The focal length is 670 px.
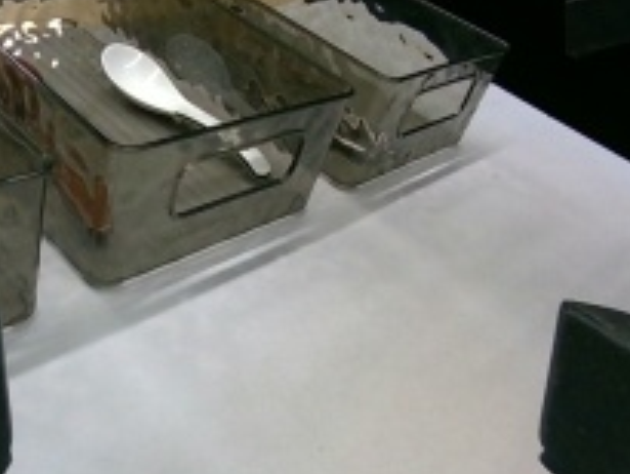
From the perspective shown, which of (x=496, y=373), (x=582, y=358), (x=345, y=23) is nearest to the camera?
(x=582, y=358)

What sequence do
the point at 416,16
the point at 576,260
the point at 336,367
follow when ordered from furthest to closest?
the point at 416,16
the point at 576,260
the point at 336,367

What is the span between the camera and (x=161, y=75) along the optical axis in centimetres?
43.7

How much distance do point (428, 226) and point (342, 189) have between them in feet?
0.188

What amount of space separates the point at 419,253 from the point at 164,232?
0.530 feet

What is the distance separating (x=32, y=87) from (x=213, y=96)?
0.541ft

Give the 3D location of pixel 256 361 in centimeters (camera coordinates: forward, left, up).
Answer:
(29.2, 2.6, -5.5)

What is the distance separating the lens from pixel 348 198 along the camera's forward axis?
423mm

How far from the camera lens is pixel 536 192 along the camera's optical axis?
0.509 m

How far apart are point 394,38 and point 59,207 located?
13.24 inches

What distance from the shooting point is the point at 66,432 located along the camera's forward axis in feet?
0.764

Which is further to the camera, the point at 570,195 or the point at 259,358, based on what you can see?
the point at 570,195

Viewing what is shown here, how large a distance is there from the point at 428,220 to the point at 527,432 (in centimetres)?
15.8

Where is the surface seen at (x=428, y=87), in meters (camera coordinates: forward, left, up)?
(0.422, -0.066, 0.089)

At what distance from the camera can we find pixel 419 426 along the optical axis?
29.3 centimetres

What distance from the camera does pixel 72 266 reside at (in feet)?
0.984

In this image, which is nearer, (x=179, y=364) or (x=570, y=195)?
(x=179, y=364)

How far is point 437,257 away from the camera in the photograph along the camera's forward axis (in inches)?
15.85

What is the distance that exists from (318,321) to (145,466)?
0.119 meters

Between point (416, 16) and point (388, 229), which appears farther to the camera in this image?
point (416, 16)

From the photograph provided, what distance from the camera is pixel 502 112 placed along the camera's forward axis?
60.7 cm

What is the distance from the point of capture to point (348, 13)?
0.562 m

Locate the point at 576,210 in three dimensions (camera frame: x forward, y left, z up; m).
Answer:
(0.505, -0.183, 0.017)
